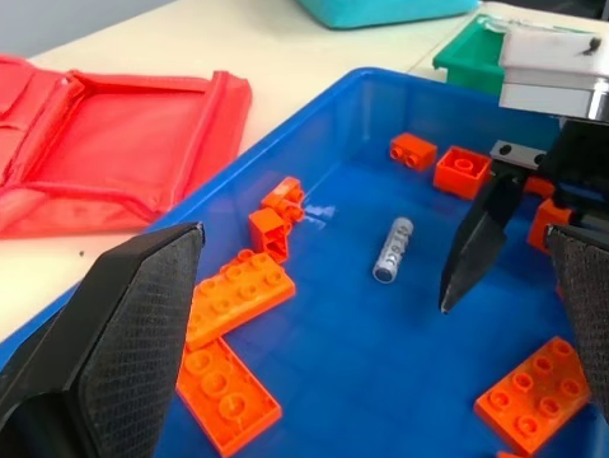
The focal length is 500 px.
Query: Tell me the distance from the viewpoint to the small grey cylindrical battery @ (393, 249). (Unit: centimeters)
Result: roughly 28.9 cm
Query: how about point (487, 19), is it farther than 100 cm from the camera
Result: no
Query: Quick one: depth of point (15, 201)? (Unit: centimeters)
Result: roughly 32.1 cm
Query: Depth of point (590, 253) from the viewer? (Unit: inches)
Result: roughly 3.3 in
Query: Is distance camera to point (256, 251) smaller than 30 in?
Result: yes
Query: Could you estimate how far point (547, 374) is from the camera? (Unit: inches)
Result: roughly 9.1 in
